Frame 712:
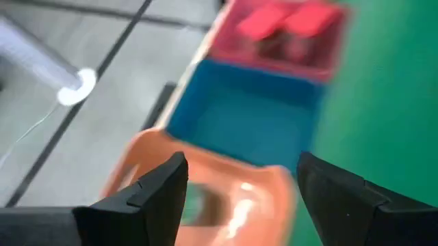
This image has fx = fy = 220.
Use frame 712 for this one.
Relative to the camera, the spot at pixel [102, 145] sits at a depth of 144 cm.
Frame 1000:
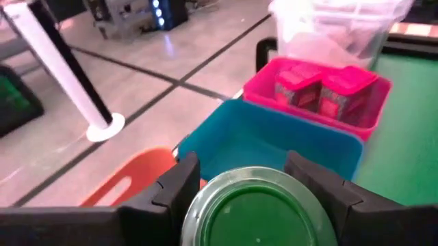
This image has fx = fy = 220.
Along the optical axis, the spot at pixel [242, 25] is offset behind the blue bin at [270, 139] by 280 cm.
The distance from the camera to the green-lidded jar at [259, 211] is 7 cm.
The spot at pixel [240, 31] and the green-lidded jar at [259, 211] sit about 325 cm from each other.
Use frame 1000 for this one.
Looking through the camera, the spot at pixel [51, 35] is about 126 cm away.
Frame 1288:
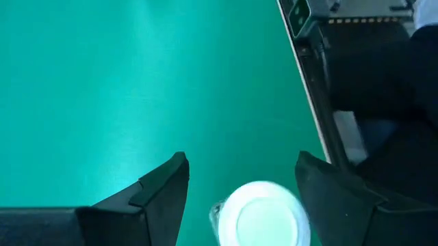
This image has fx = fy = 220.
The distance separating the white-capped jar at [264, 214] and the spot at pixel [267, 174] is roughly 14 cm.
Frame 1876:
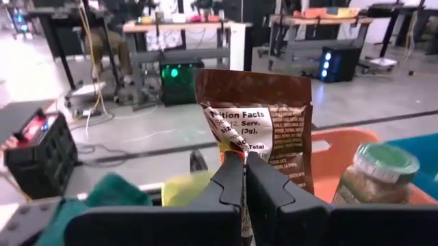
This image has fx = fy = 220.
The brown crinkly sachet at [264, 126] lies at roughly 11 cm from the camera.
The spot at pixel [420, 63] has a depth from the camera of 435 cm.
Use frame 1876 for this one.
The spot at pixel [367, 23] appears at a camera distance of 333 cm.
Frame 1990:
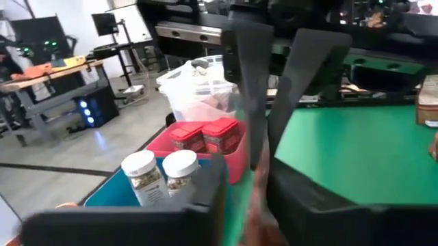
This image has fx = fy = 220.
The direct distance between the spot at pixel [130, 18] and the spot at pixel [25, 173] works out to 385 cm.
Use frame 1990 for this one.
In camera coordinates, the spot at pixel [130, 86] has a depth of 481 cm.
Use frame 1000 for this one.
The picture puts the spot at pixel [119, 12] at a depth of 309 cm.
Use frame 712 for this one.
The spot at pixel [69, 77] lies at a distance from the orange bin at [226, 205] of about 180 cm.
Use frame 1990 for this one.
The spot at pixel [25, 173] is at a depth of 244 cm.
